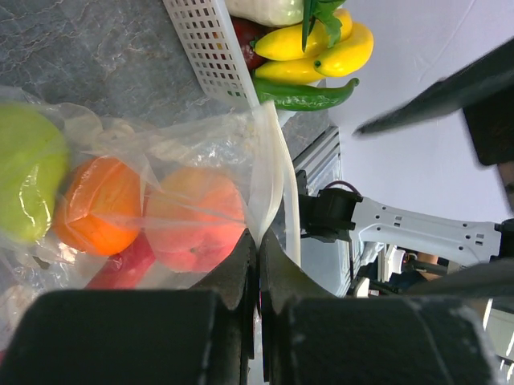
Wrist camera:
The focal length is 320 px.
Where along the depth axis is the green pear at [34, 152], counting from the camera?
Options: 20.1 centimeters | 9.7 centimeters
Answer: 20.1 centimeters
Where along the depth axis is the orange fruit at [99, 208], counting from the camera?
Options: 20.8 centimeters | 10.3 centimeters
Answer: 20.8 centimeters
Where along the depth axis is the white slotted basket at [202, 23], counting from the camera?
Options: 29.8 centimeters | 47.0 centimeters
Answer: 29.8 centimeters
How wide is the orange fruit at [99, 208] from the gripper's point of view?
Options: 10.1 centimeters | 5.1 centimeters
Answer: 5.1 centimeters
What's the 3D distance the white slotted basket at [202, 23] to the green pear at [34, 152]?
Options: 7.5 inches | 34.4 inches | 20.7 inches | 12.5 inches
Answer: 7.5 inches
